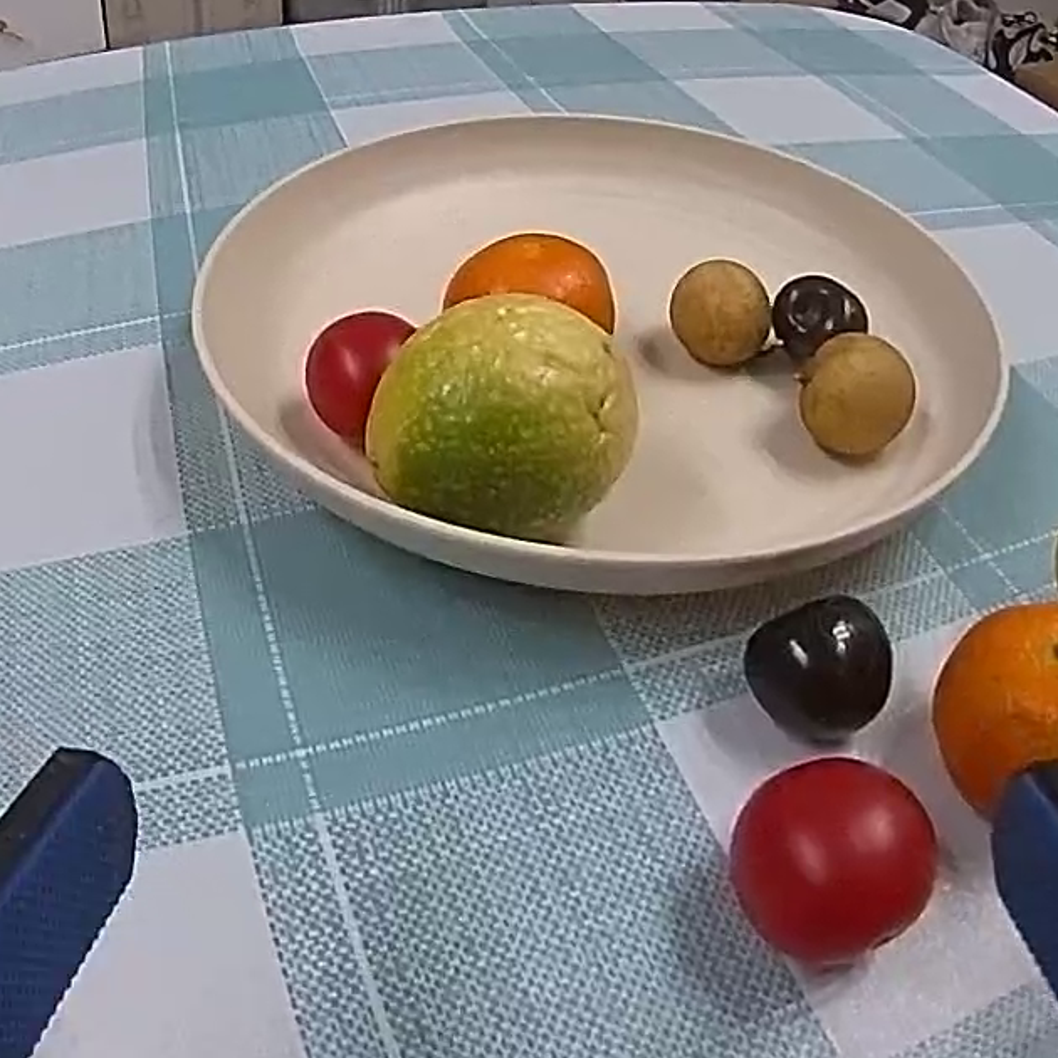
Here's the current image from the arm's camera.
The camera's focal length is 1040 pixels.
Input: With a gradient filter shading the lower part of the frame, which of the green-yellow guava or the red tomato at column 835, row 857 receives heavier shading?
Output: The red tomato.
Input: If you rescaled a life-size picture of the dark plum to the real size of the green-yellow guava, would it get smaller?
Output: No.
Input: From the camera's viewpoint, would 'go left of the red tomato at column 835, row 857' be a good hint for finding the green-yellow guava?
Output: Yes.
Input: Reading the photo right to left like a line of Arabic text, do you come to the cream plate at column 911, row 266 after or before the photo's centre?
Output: Before.
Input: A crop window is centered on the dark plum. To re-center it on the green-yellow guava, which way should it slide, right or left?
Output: Left.
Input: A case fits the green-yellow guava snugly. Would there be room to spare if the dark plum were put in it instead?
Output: Yes.
